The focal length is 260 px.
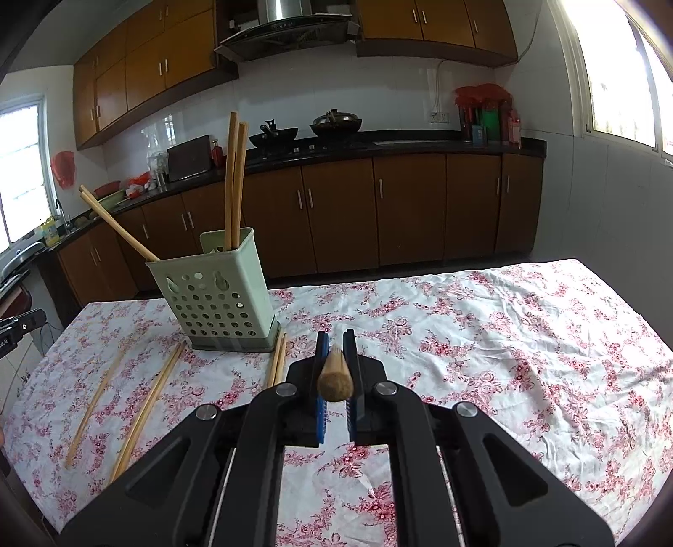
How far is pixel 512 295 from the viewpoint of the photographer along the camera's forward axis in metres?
0.342

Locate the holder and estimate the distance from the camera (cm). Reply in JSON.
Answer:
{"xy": [223, 303], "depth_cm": 27.1}

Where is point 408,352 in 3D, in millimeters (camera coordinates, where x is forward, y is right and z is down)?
(284, 84, 92)

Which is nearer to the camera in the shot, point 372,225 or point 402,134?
point 372,225

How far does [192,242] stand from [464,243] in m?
1.739

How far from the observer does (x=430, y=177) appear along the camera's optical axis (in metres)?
1.297

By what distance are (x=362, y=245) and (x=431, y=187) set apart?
523 mm

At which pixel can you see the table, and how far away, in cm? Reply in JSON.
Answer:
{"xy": [525, 358], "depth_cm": 22.6}

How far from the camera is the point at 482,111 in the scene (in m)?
1.360

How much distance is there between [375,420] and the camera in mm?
71

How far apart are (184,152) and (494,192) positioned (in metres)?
2.240

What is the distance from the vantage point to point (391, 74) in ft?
4.743

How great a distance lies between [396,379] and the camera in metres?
0.253

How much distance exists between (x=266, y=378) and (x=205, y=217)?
1415 millimetres

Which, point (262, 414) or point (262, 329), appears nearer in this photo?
point (262, 414)

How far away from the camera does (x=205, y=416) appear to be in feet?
0.210

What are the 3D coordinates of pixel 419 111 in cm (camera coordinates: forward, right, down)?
(157.6, 61.3, -119.4)

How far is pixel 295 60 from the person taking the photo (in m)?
1.397

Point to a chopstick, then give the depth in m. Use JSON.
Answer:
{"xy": [334, 376], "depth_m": 0.072}

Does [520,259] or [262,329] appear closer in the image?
[262,329]
